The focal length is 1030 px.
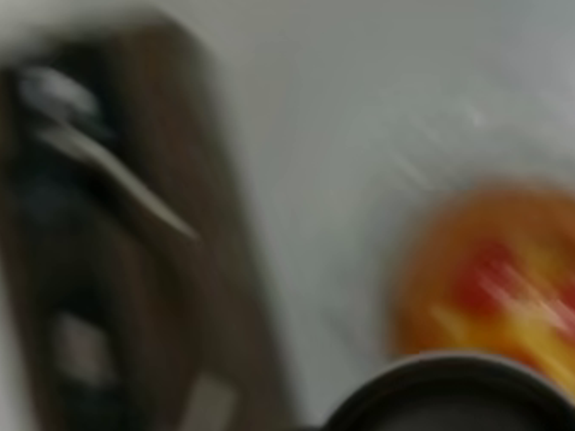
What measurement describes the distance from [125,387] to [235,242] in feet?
0.170

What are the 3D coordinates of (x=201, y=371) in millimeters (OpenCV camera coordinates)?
(-25, 44, 293)

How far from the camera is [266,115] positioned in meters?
0.315

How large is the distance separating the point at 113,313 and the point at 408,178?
94mm

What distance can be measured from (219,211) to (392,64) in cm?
6.8

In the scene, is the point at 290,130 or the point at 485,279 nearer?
the point at 485,279

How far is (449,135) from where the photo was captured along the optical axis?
304 mm

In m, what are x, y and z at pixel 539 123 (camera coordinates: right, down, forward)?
(0.074, -0.027, 0.300)

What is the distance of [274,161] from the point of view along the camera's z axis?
0.313 m

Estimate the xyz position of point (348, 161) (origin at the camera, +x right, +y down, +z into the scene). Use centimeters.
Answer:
(1.8, -1.6, 30.9)

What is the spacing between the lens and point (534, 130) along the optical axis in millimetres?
300

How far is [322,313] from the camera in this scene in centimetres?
30.4

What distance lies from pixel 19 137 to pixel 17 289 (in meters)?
0.045

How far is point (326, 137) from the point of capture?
311 millimetres

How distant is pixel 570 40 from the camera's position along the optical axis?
11.87 inches

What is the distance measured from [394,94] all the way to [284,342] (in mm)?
81

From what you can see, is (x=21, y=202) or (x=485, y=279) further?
(x=21, y=202)

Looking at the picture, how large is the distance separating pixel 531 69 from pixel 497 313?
3.14 inches

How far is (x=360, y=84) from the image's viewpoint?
311 mm

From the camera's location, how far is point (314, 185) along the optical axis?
0.310 metres
